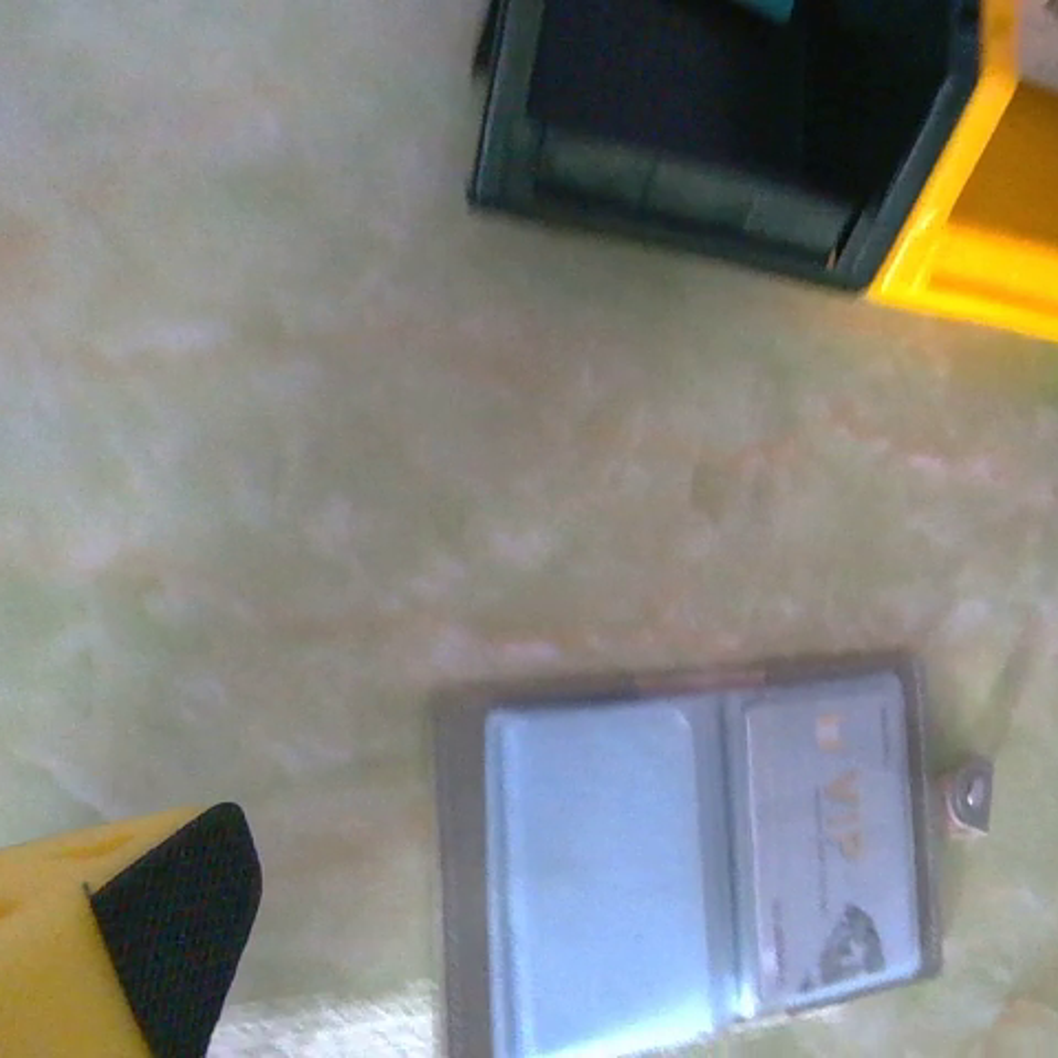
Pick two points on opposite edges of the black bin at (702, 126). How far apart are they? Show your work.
True size ≈ 12.1 cm
Opposite edges: (481, 144), (944, 144)
Size in pixels = 944 − 481 = 463 px
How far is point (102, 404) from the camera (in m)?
0.21
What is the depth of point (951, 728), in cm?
29.3
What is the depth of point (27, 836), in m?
0.20
